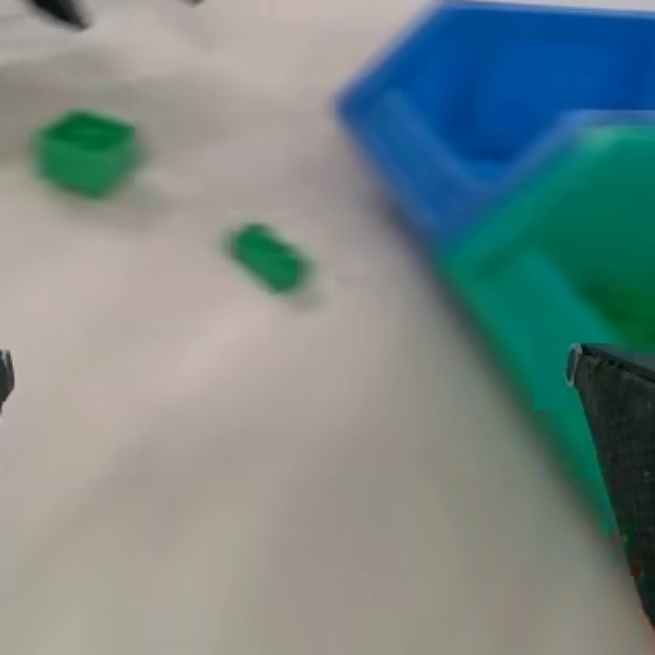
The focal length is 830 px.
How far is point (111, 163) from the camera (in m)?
0.332
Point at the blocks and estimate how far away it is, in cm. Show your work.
Location: (84, 150)
Edge pixels: (34, 141), (135, 166)
Size in pixels = sqrt((135 - 34)**2 + (166 - 141)**2) = 104 px
Physical size ~ 4.2 cm
Depth = focal length * physical size / size in pixels = 830 * 4.2 / 104 = 33.5 cm
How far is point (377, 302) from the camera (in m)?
0.313
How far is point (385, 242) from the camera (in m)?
0.348
